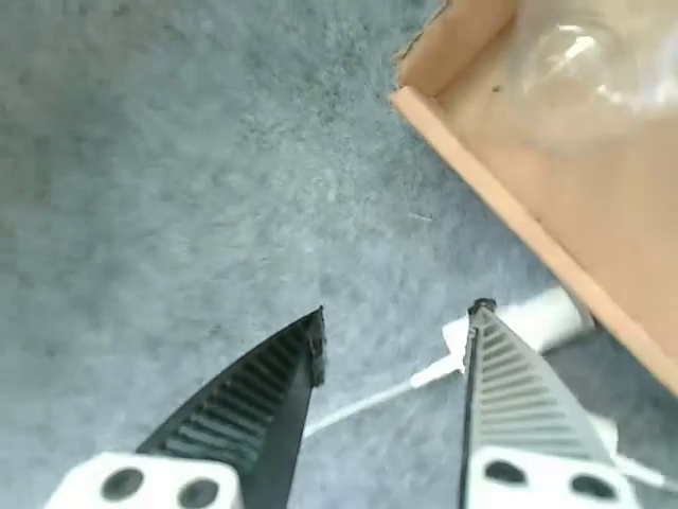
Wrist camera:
Work out how far the cardboard box seen at column 477, row 139 is from the camera's viewpoint. In centimetres, please. Round it.
Answer:
About 15 centimetres.
The spot at pixel column 555, row 157 and the spot at pixel column 40, row 145: which of them is farther from the lens?
Answer:
The spot at pixel column 40, row 145.
How far back from the lens is the spot at pixel column 414, row 161? In centimetres, please. Round it.
Answer:
About 16 centimetres.
What's the camera depth reading for the spot at pixel column 262, row 46? In centimetres, please. Round it.
Answer:
About 17 centimetres.
